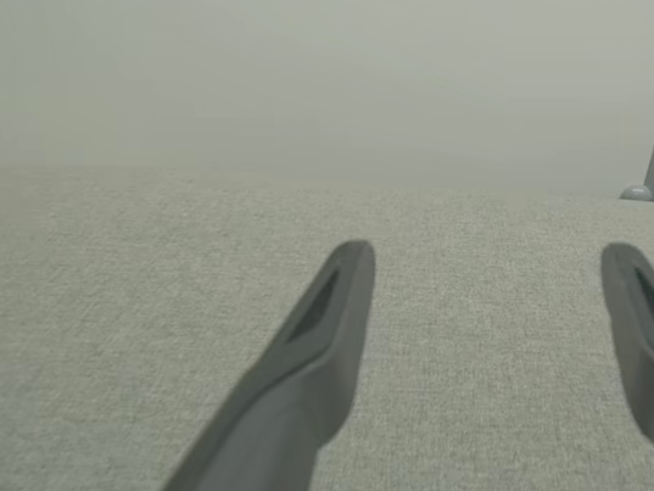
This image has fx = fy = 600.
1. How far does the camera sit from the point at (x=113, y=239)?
About 36.6 cm
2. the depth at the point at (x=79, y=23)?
About 72.4 cm
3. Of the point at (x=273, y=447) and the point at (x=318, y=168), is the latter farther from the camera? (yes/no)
Yes
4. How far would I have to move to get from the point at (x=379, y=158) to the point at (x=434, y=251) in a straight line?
About 40.8 cm
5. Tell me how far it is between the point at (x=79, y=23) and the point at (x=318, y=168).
About 29.0 cm
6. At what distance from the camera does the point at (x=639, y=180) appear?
About 65.9 cm
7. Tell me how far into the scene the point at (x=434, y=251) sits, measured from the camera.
About 33.5 cm
